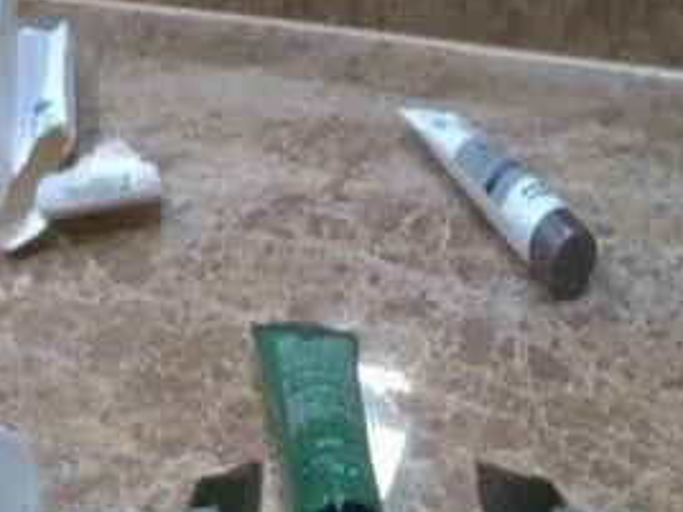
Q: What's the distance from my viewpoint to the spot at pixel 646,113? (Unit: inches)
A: roughly 15.3 in
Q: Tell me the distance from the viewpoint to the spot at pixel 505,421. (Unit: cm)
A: roughly 26.5 cm
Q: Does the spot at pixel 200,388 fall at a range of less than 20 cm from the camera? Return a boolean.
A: false
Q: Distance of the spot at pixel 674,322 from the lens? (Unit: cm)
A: roughly 29.1 cm
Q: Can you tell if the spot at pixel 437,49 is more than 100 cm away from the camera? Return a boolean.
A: false
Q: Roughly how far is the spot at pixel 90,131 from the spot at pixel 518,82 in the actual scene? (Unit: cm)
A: roughly 21.4 cm
